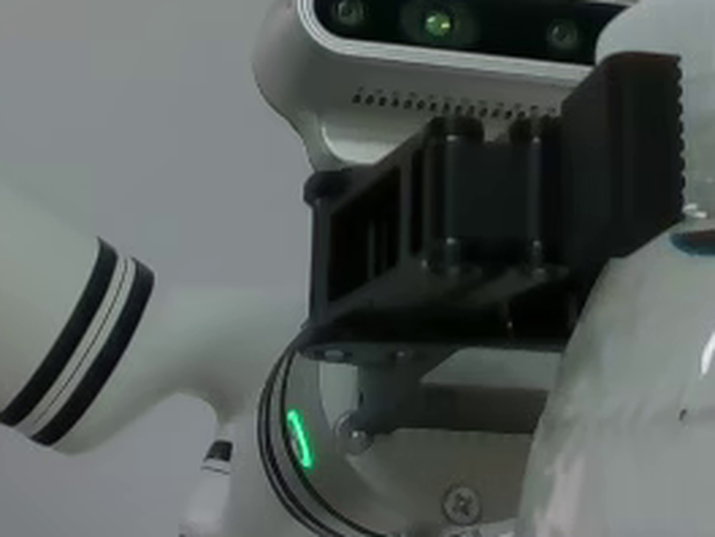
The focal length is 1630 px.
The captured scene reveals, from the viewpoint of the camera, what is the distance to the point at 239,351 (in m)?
0.519

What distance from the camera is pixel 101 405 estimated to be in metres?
0.501

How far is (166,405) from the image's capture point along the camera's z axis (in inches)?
33.33

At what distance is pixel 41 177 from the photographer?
0.825 m

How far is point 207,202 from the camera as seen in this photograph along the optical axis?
2.738 ft

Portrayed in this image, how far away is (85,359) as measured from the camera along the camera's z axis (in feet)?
1.609

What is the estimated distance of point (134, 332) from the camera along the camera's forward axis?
501 millimetres

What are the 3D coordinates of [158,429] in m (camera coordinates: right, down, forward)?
(-0.102, 0.083, 0.849)

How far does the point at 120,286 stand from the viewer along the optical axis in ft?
1.647

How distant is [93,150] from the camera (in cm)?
82.4
